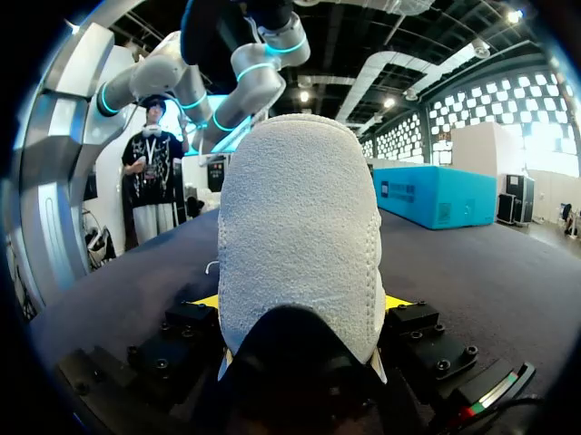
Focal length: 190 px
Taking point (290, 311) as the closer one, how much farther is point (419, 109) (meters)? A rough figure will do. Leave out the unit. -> 4.9
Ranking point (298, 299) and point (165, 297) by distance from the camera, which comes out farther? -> point (165, 297)
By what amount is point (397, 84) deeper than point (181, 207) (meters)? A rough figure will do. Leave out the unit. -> 2.1
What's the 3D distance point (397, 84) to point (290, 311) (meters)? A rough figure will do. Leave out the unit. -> 7.1
